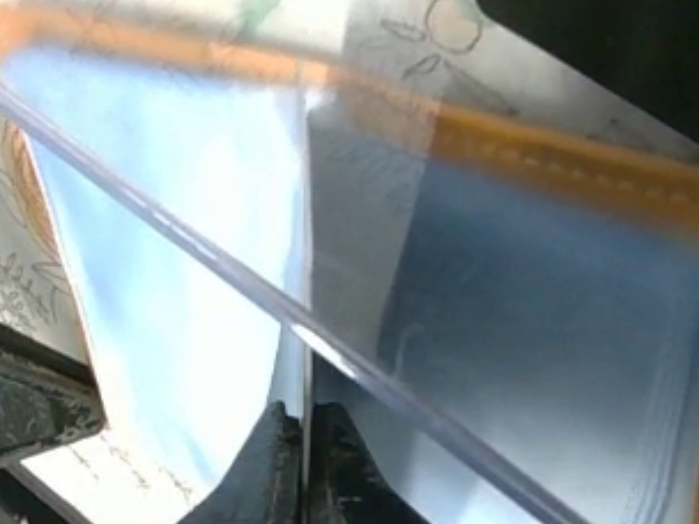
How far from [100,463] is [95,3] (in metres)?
0.13

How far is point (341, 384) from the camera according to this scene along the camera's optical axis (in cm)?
17.7

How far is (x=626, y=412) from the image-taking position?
0.14 metres

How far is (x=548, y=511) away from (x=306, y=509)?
61 millimetres

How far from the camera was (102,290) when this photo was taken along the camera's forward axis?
0.699 feet

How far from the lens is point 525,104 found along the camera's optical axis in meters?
0.13

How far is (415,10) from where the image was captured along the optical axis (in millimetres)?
133

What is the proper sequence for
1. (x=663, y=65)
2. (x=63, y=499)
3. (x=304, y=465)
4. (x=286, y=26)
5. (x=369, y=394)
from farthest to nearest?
(x=63, y=499) > (x=369, y=394) > (x=286, y=26) > (x=304, y=465) > (x=663, y=65)

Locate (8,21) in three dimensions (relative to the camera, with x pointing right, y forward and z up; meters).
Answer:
(-0.068, 0.198, 0.048)

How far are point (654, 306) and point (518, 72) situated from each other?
0.04 metres

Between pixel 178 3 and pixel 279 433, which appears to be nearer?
pixel 279 433

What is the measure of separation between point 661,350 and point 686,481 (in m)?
0.02

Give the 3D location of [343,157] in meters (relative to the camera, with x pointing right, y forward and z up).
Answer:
(-0.001, 0.155, 0.016)

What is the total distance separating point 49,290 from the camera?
23.7 centimetres

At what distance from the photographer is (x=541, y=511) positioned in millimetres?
157

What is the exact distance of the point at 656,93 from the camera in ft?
0.33

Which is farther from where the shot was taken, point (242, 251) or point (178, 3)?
point (242, 251)

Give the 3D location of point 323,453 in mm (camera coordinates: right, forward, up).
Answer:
(-3, 122, -24)

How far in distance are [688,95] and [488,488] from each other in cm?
8.5

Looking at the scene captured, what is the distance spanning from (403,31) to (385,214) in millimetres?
31

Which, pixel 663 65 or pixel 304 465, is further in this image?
pixel 304 465

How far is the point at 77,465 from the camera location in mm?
271

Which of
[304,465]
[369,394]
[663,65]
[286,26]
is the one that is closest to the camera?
[663,65]
